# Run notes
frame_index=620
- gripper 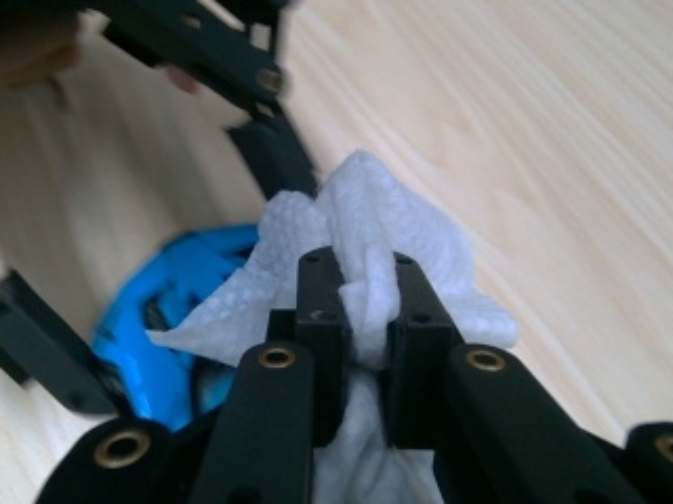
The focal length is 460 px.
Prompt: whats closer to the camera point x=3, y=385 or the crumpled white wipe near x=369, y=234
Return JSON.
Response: {"value": "crumpled white wipe near x=369, y=234"}

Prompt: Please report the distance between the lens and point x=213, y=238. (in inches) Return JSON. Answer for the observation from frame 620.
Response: {"value_in": 4.8}

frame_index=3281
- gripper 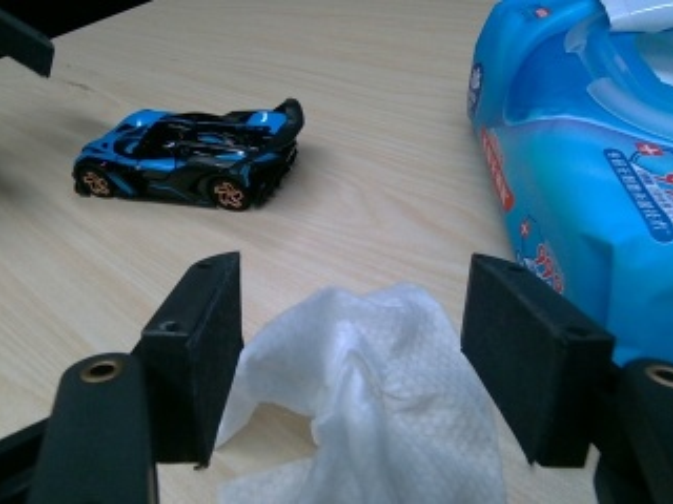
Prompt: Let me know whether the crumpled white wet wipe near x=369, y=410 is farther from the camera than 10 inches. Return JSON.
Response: {"value": false}

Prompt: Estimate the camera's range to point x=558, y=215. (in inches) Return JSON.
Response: {"value_in": 5.6}

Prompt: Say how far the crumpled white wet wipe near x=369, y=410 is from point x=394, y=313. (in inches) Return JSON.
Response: {"value_in": 1.6}

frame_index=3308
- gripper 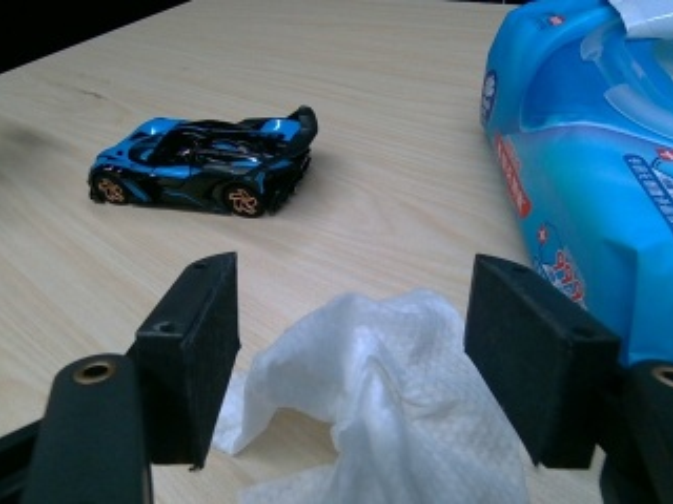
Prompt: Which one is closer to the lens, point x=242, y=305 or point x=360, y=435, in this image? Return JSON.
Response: {"value": "point x=360, y=435"}

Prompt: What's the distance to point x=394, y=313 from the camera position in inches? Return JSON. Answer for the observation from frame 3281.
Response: {"value_in": 6.5}

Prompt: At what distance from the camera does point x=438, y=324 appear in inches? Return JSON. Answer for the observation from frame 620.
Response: {"value_in": 2.8}

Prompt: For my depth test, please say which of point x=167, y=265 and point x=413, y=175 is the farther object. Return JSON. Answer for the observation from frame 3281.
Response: {"value": "point x=413, y=175"}

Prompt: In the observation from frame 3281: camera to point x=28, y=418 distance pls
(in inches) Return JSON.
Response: {"value_in": 6.4}

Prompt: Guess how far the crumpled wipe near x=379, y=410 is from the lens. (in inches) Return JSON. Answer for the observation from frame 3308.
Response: {"value_in": 5.3}

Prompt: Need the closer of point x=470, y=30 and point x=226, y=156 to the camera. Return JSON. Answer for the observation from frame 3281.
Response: {"value": "point x=226, y=156"}

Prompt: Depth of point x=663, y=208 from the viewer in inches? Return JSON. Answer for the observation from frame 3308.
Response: {"value_in": 5.1}

